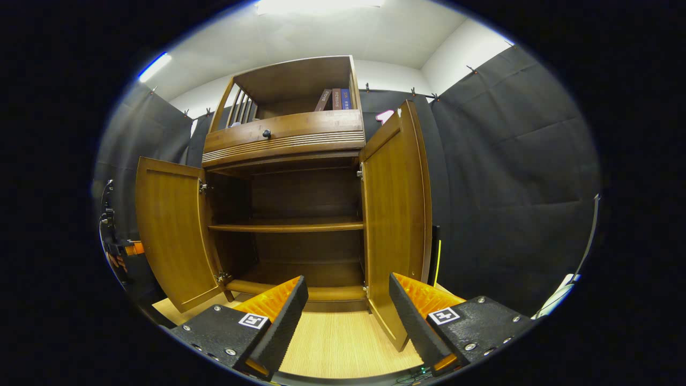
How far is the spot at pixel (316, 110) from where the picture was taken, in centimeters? Looks like 67.3 centimeters.
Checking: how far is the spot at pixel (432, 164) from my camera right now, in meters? Maybe 0.996 meters.
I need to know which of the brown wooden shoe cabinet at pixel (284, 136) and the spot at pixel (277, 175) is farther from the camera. The spot at pixel (277, 175) is further.
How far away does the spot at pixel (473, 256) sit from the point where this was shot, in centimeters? It's 77.2 centimeters away.
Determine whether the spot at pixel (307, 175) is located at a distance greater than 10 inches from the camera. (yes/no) Yes.
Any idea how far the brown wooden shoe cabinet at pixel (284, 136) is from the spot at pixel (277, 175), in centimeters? Somewhere around 36.1 centimeters.
